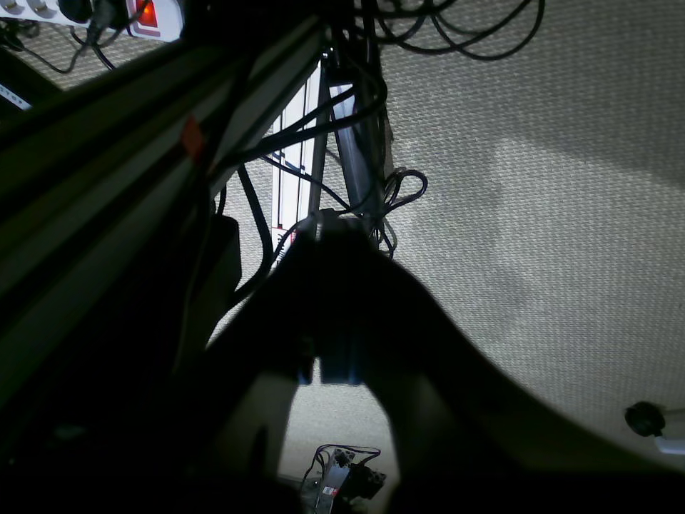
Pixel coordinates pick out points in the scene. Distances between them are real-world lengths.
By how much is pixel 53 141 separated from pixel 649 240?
0.92 metres

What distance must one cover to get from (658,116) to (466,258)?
386 mm

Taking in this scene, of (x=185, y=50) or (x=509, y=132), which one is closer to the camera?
(x=185, y=50)

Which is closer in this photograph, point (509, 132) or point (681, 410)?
point (509, 132)

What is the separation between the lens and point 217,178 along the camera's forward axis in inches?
9.11

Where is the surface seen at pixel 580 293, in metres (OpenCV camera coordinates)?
(0.509, 0.079, 0.841)

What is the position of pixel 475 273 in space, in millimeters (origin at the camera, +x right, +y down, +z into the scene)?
(285, 35, 842)

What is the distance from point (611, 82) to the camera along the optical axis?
23.58 inches

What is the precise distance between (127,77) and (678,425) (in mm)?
1368

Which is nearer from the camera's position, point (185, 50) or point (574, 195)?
point (185, 50)

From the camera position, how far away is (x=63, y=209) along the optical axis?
4.99 inches

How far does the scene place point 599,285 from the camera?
0.82 meters

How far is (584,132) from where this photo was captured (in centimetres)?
64.6

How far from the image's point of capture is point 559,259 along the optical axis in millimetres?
798

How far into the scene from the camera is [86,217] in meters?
0.14

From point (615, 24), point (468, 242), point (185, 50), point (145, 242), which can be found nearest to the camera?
point (145, 242)

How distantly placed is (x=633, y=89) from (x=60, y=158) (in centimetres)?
74.9

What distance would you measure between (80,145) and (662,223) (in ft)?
2.96

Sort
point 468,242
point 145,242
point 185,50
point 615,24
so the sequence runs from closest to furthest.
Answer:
point 145,242
point 185,50
point 615,24
point 468,242

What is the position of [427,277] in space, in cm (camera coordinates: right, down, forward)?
(18.7, 4.5, 86.1)

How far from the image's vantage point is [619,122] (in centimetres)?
63.0

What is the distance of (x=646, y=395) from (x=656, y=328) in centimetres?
24.9

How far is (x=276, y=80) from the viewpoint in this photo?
0.948 feet
